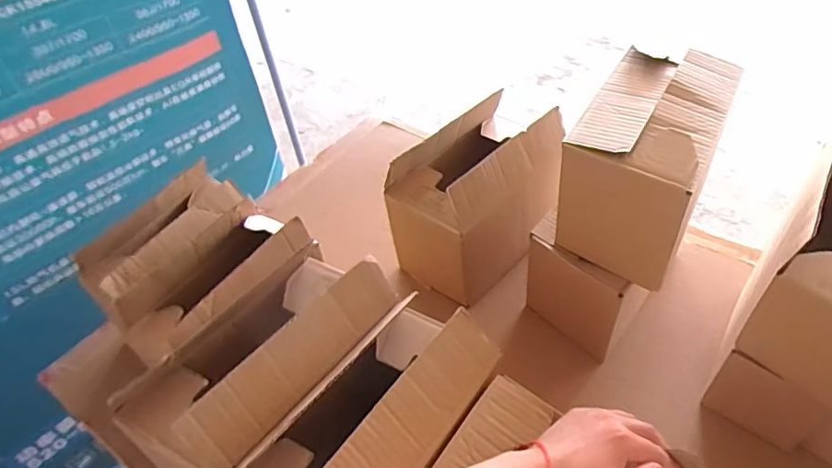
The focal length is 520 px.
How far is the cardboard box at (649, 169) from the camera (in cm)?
60.2
